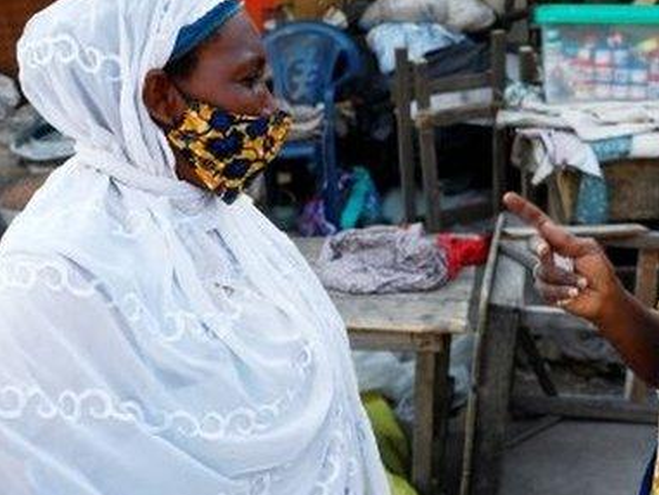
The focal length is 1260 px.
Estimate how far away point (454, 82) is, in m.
5.689
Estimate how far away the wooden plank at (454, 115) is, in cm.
551.2
